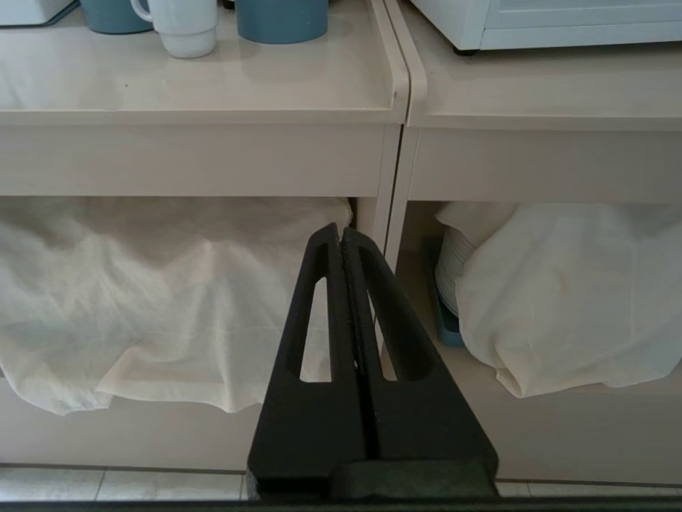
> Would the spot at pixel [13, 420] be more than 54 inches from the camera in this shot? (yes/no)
No
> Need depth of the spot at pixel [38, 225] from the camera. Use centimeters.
75.2 centimeters
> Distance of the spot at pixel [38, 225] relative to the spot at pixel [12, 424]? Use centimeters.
42.7 centimeters
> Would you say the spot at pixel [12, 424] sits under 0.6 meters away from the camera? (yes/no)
No
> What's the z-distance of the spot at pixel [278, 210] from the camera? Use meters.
0.769 meters
